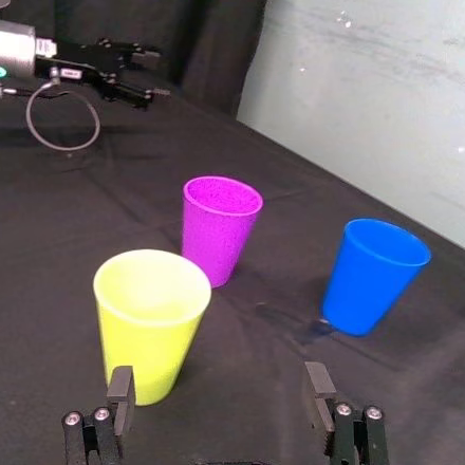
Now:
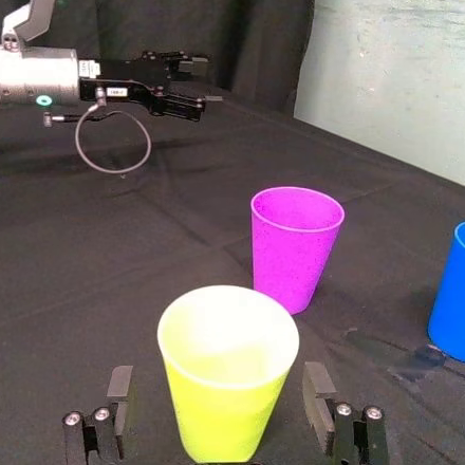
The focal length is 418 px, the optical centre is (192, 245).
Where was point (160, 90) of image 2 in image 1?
[112, 77]
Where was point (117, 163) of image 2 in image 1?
[65, 141]
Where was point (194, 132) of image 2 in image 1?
[142, 121]
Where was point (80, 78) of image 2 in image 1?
[36, 56]
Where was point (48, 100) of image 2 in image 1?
[1, 72]
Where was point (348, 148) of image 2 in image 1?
[279, 152]
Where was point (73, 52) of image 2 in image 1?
[31, 29]
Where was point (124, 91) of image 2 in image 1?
[78, 73]
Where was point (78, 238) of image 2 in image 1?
[23, 207]
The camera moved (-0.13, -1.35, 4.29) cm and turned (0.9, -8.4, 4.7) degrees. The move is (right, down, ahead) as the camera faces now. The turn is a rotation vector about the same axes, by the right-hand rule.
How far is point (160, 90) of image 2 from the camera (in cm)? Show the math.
Same point in image 1: (112, 77)
Lens distortion: small
Corrected for the turn = (112, 77) rotated by (-0.9, 8.4, -4.7) degrees = (162, 92)
Shift in x = 162 - 160 = 2 px, too small to triangulate
Depth ≈ 42.6 cm
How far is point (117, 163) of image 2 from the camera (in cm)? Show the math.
Same point in image 1: (65, 141)
Lens distortion: small
Corrected for the turn = (65, 141) rotated by (-0.9, 8.4, -4.7) degrees = (122, 159)
Shift in x = 122 - 117 = 5 px, too small to triangulate
Depth ≈ 54.6 cm
